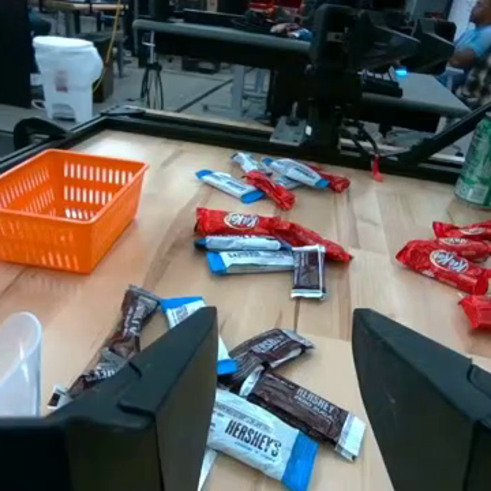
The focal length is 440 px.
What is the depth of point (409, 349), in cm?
8.1
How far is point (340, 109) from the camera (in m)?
0.691
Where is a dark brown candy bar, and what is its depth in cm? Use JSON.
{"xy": [311, 413], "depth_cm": 26.3}
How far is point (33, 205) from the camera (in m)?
0.443
